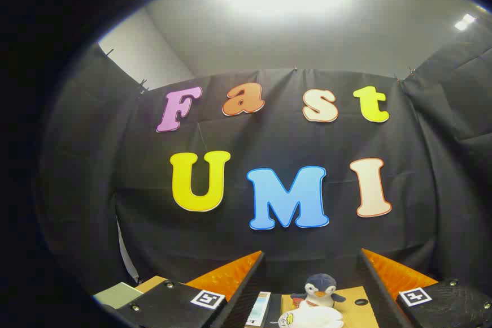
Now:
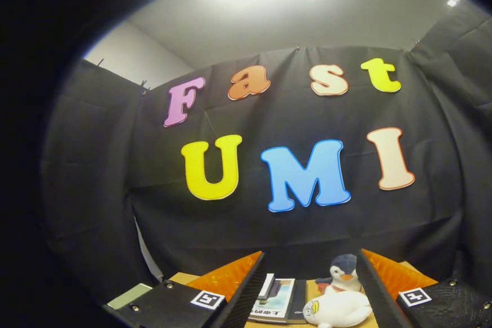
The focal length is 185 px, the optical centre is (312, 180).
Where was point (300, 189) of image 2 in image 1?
[282, 210]
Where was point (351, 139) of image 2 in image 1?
[334, 167]
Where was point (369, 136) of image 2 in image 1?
[352, 165]
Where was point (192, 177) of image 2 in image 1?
[179, 187]
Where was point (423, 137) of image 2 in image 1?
[404, 169]
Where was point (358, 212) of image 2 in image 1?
[335, 235]
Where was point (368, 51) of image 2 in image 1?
[362, 78]
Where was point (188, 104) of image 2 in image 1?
[182, 112]
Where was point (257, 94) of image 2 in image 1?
[250, 112]
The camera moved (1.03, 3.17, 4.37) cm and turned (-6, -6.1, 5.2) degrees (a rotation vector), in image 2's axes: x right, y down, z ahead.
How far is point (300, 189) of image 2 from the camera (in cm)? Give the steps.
Same point in image 1: (282, 210)
Lens distortion: small
Corrected for the turn = (282, 210) rotated by (6, 6.1, -5.2) degrees = (304, 192)
Parallax in x = 304 - 300 = 4 px, too small to triangulate
Depth ~ 77.3 cm
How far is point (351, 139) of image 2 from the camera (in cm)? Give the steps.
Same point in image 1: (334, 167)
Lens distortion: too large to triangulate
Depth ~ 78.2 cm
